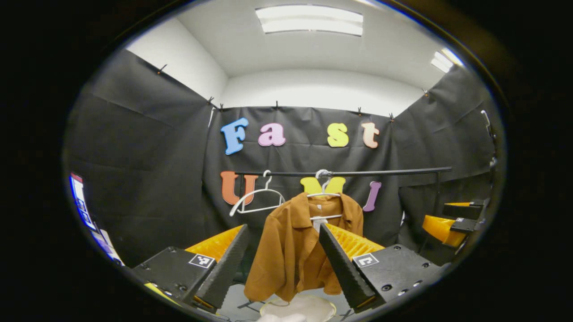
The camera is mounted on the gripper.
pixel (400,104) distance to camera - 130.8 cm
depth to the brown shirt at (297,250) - 39.5 cm
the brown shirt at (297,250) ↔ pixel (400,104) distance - 207.6 cm
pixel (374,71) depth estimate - 145.4 cm
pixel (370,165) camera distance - 96.7 cm
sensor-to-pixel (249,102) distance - 170.8 cm
